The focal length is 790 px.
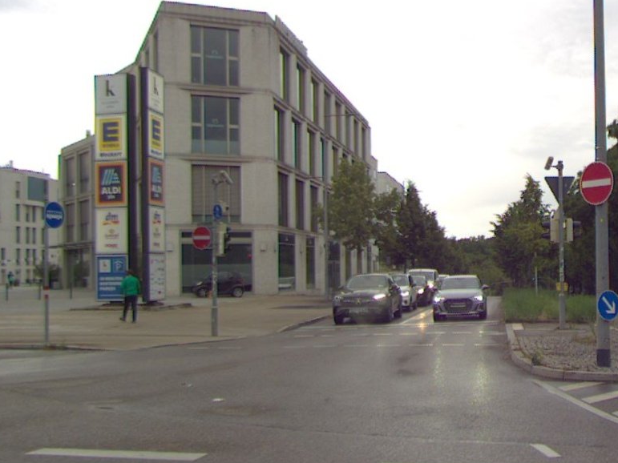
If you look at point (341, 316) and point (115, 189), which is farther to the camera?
point (115, 189)

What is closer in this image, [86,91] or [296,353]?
[296,353]

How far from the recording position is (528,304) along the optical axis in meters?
22.5

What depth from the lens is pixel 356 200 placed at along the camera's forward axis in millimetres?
45209

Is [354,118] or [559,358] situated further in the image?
[354,118]

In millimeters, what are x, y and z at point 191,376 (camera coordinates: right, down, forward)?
(-1537, 1900, 11350)

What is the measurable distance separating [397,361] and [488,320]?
8999 millimetres

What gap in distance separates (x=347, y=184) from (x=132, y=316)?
20.0m

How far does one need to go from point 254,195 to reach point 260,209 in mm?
831

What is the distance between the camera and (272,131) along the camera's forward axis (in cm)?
5300

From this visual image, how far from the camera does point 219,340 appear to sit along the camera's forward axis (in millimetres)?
17723

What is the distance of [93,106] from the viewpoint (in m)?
36.9

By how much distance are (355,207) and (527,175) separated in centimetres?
1060

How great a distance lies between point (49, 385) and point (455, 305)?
1643 cm

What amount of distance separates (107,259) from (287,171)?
19955 millimetres

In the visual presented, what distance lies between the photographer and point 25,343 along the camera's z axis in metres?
18.6

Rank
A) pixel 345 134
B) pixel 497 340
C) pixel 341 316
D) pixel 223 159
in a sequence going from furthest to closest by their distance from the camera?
pixel 345 134 > pixel 223 159 > pixel 341 316 > pixel 497 340

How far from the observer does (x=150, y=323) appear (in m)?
23.6

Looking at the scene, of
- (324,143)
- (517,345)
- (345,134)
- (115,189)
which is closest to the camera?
(517,345)

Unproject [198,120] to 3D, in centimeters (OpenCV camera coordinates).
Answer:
(-622, -626, 4925)

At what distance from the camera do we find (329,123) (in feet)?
222

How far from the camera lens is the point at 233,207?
49.6 metres

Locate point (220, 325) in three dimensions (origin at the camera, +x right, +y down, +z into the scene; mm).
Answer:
(-2311, 2509, 22843)
